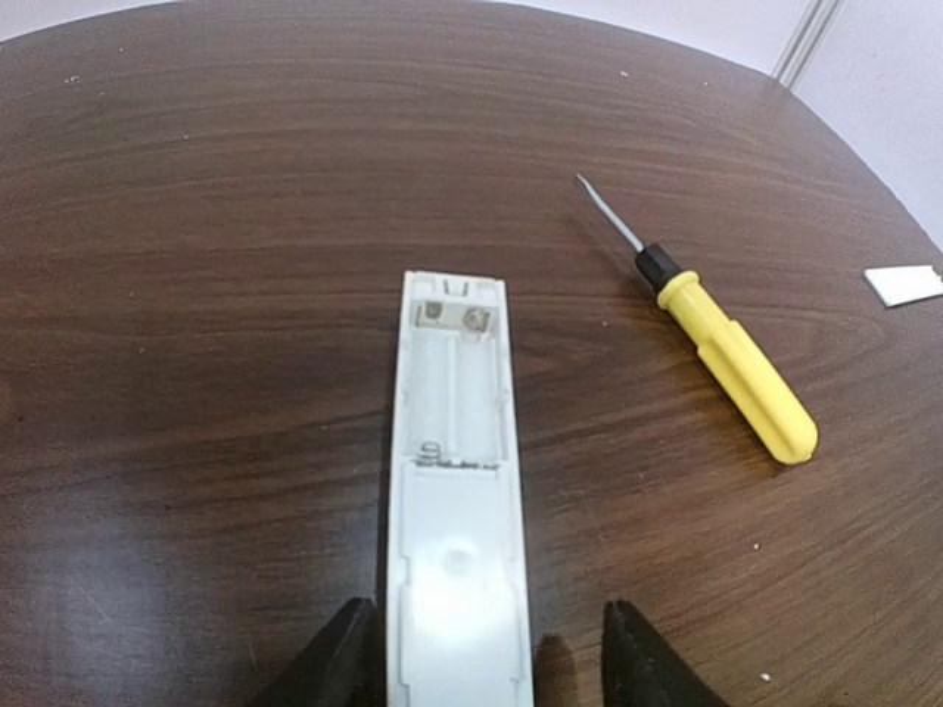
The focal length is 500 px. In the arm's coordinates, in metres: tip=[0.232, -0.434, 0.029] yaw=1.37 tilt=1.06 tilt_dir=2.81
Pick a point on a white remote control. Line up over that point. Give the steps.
White remote control: at (456, 516)
Spot straight below the gripper: (489, 624)
Error right in the picture ≈ -0.009 m
Error up in the picture ≈ 0.023 m
Picture right, in the arm's axes = (cos(yaw), sin(yaw)) = (cos(1.37), sin(1.37)) = (0.199, 0.980)
Picture up, in the arm's axes = (-sin(yaw), cos(yaw)) = (-0.980, 0.199)
Move = error right × picture right + error up × picture up = -0.009 × (0.199, 0.980) + 0.023 × (-0.980, 0.199) = (-0.024, -0.004) m
Target = tip + move = (0.232, -0.434) + (-0.024, -0.004) = (0.208, -0.438) m
Length of the move = √((-0.024)² + (-0.004)²) = 0.024 m
Lined up before moving (within 0.02 m)? 0.024 ≥ 0.02, so no
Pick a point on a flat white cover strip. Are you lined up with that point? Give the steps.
Flat white cover strip: at (902, 283)
Spot straight below the gripper: (489, 624)
Error right in the picture ≈ 0.306 m
Error up in the picture ≈ 0.193 m
Picture right, in the arm's axes = (cos(yaw), sin(yaw)) = (cos(1.37), sin(1.37)) = (0.199, 0.980)
Picture up, in the arm's axes = (-sin(yaw), cos(yaw)) = (-0.980, 0.199)
Move = error right × picture right + error up × picture up = 0.306 × (0.199, 0.980) + 0.193 × (-0.980, 0.199) = (-0.128, 0.338) m
Target = tip + move = (0.232, -0.434) + (-0.128, 0.338) = (0.104, -0.096) m
Length of the move = √((-0.128)² + 0.338²) = 0.361 m
Lined up (within 0.02 m)? 0.361 ≥ 0.02, so no
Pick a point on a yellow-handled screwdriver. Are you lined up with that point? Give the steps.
Yellow-handled screwdriver: at (733, 368)
Spot straight below the gripper: (489, 624)
Error right in the picture ≈ 0.089 m
Error up in the picture ≈ 0.082 m
Picture right, in the arm's axes = (cos(yaw), sin(yaw)) = (cos(1.37), sin(1.37)) = (0.199, 0.980)
Picture up, in the arm's axes = (-sin(yaw), cos(yaw)) = (-0.980, 0.199)
Move = error right × picture right + error up × picture up = 0.089 × (0.199, 0.980) + 0.082 × (-0.980, 0.199) = (-0.063, 0.104) m
Target = tip + move = (0.232, -0.434) + (-0.063, 0.104) = (0.169, -0.330) m
Length of the move = √((-0.063)² + 0.104²) = 0.122 m
Lined up (within 0.02 m)? 0.122 ≥ 0.02, so no
